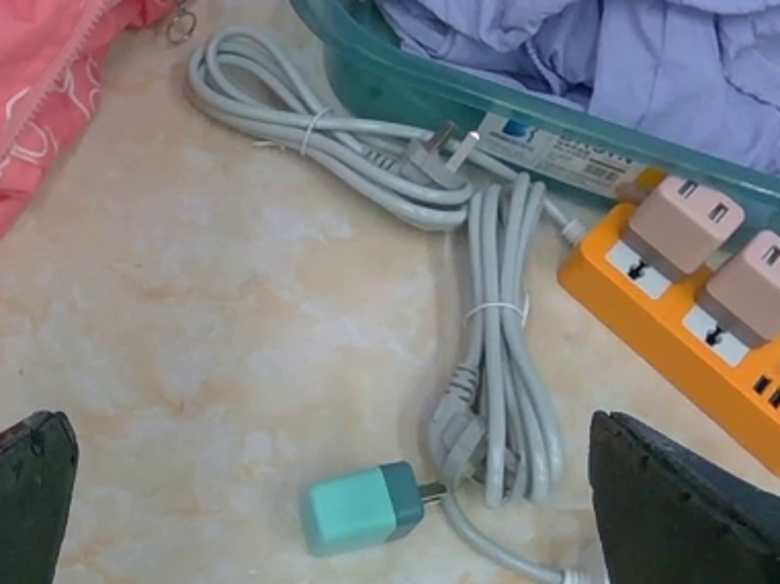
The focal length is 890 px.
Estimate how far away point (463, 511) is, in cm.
41.0
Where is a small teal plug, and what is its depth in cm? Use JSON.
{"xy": [367, 505], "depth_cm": 36.2}
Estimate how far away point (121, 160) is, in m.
0.465
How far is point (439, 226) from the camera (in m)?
0.453
